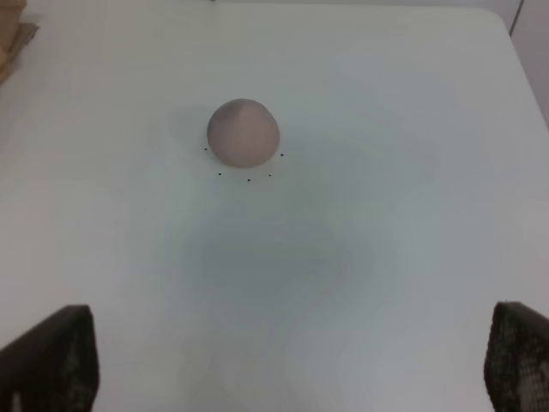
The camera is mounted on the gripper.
Prompt: Range to the peach near [244, 130]?
Response: 46.1 cm

Prompt: The peach near [244, 130] width?
Response: 6.8 cm

